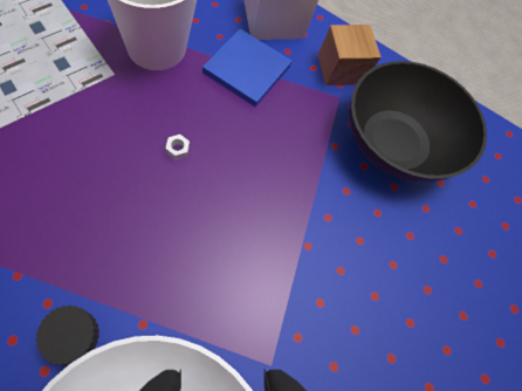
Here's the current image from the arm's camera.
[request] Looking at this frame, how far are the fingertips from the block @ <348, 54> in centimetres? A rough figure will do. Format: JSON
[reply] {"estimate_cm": 32}
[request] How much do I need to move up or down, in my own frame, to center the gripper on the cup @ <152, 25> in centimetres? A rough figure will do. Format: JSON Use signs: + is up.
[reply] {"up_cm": 21}
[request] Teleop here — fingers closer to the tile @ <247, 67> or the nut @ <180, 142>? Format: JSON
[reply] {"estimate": "nut"}
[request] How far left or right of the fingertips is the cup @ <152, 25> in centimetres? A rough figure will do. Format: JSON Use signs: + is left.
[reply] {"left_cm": 6}
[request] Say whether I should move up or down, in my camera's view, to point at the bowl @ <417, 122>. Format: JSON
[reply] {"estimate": "up"}
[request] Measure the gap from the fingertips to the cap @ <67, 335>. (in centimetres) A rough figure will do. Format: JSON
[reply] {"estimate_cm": 16}
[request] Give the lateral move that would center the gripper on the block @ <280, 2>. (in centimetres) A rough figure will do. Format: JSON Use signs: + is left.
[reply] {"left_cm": -6}
